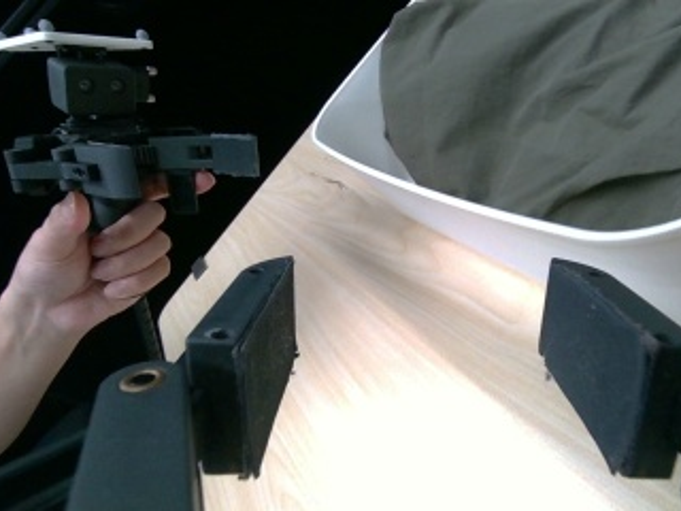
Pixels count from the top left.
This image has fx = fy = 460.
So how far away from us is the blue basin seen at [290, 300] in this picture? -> I can't spot any blue basin.
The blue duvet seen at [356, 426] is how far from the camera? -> The camera can't see the blue duvet from here.
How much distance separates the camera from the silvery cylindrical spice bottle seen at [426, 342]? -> I can't find the silvery cylindrical spice bottle in this picture.
